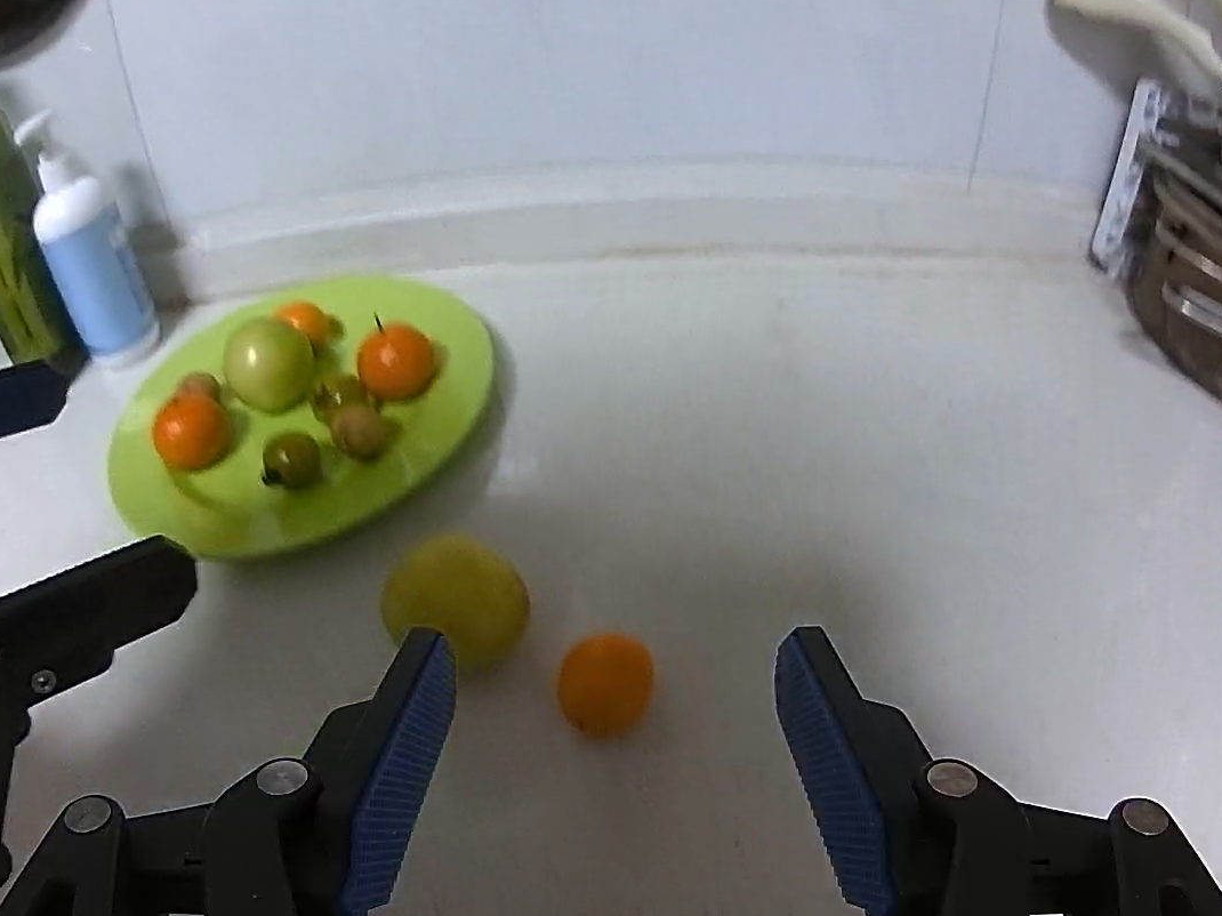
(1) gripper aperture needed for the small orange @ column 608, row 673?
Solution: My estimate is 1.2 inches.
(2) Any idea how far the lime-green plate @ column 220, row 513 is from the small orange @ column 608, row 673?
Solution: Roughly 8.0 inches.
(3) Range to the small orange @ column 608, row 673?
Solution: Estimated at 8.5 inches.
